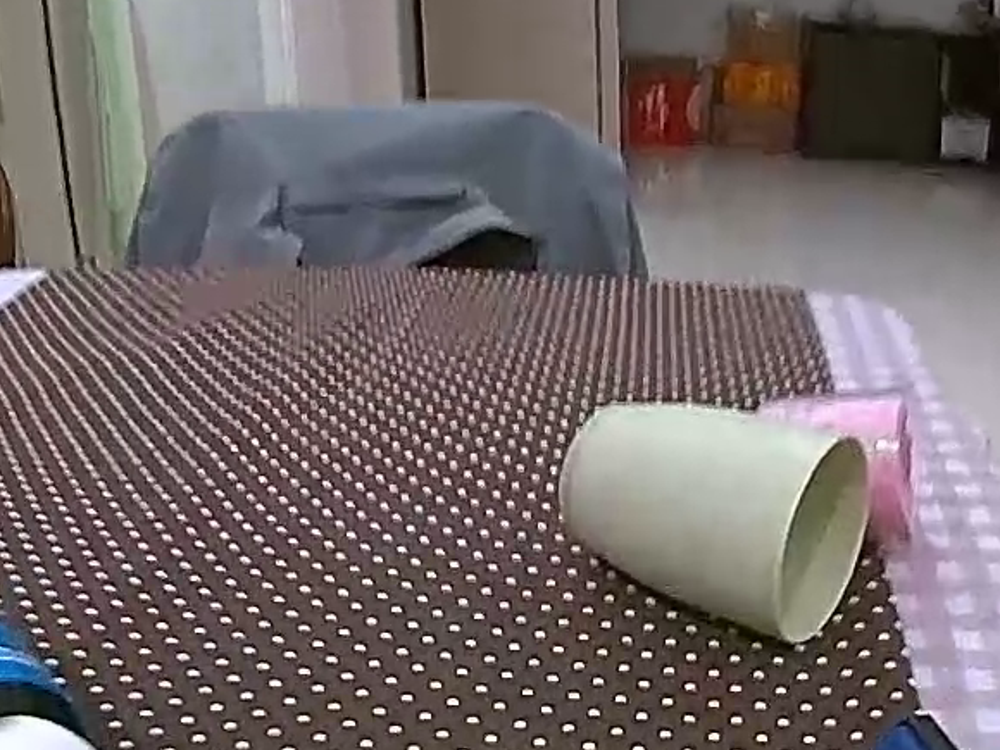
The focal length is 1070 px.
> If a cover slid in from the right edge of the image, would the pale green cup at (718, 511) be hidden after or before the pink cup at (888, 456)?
after
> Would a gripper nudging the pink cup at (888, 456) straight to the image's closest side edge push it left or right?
right
